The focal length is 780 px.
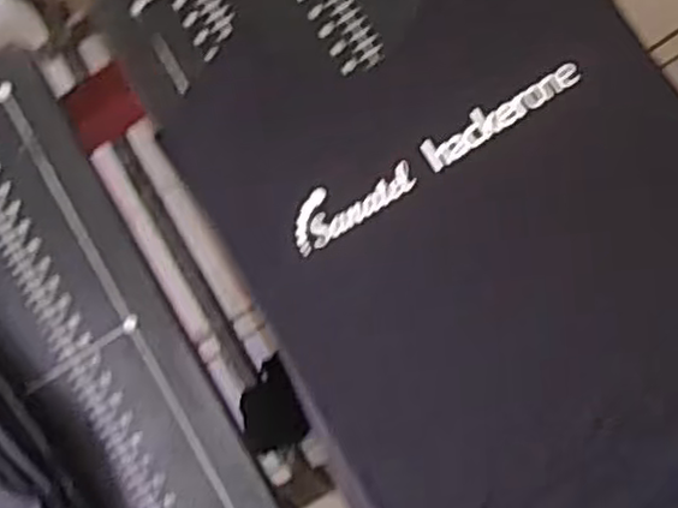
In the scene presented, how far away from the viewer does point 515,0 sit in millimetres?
675

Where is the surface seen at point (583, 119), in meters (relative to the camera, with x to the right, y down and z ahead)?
(0.212, -0.117, 0.643)

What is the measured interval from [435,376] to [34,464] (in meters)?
0.370

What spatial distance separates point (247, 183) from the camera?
2.365 ft

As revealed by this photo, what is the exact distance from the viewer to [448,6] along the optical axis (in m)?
0.691

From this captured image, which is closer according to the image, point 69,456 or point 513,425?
point 513,425

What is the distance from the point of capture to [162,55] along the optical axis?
773 mm

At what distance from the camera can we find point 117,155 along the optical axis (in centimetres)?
80.3

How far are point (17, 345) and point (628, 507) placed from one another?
56.7 cm

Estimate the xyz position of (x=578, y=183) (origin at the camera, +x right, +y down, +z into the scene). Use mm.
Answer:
(210, -63, 649)

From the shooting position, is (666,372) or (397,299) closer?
(666,372)

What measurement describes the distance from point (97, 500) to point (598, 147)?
0.541 metres

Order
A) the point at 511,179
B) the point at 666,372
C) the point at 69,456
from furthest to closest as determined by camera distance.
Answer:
the point at 69,456 > the point at 511,179 > the point at 666,372

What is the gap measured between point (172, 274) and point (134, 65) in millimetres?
196

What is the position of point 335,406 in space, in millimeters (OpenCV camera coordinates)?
(3, 131, 680)

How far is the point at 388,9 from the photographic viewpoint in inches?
28.00

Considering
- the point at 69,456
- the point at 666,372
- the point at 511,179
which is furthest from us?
the point at 69,456

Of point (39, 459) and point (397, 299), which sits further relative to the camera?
point (39, 459)

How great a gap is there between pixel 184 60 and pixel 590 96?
1.226ft

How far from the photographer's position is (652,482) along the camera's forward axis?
57.7 cm

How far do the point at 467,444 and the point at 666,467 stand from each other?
6.60 inches

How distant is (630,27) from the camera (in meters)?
0.633

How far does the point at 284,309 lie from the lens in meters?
0.710
